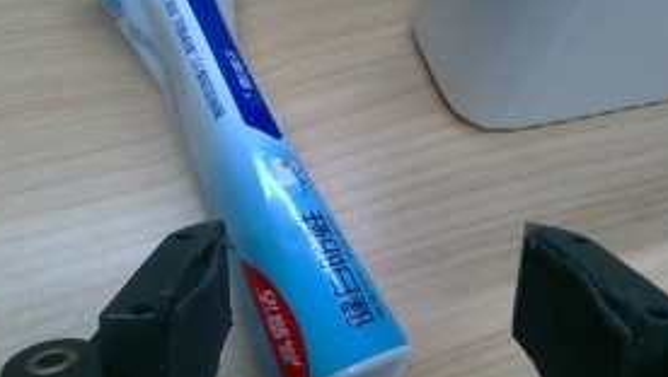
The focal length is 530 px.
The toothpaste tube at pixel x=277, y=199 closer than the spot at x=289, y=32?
Yes.
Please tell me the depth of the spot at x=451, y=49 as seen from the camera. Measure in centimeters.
It's roughly 19.0cm from the lens.
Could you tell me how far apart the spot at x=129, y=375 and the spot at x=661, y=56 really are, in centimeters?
That's roughly 19.0cm.
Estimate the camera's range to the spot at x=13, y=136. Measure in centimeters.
Its depth is about 17.7cm.
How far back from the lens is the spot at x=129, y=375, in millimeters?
It's roughly 69mm from the lens.
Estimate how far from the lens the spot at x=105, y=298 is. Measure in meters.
Its depth is about 0.154m.
